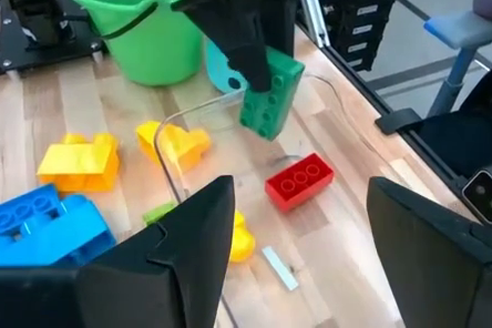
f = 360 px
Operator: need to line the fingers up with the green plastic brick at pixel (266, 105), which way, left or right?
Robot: left
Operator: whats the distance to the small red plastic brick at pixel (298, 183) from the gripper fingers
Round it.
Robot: 25 centimeters
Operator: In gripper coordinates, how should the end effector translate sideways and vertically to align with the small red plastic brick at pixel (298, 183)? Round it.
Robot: right by 1 centimeter and down by 11 centimeters
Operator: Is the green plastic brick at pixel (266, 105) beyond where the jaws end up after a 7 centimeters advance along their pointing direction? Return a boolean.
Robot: true
